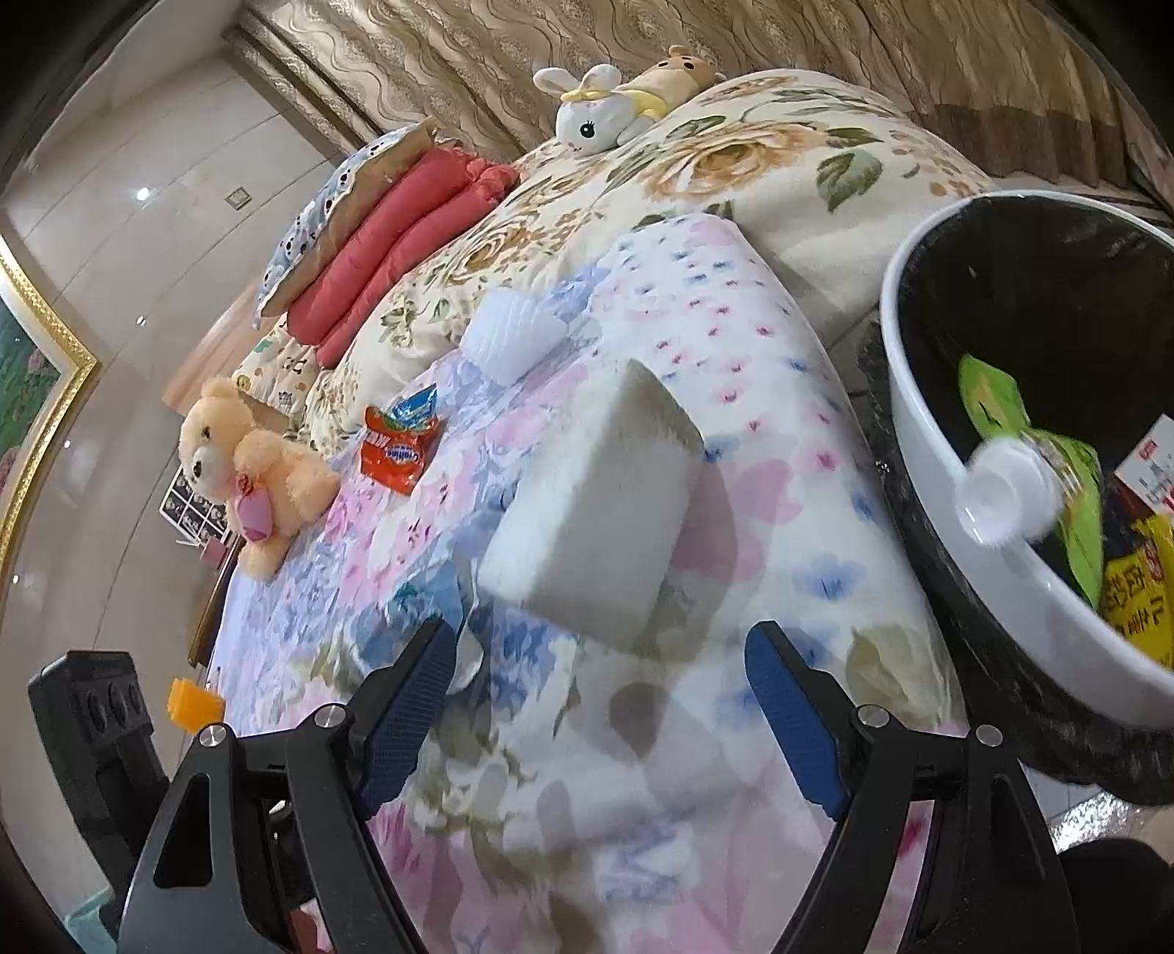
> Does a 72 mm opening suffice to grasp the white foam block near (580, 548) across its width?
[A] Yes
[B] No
A
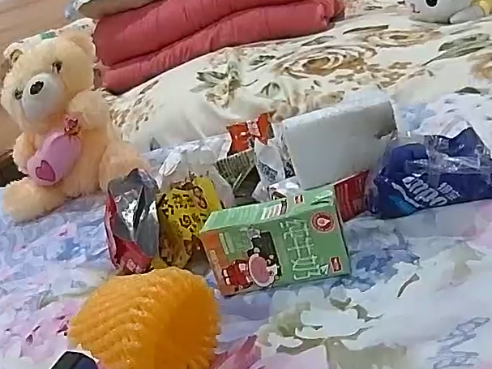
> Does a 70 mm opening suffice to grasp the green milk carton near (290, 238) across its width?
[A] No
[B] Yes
B
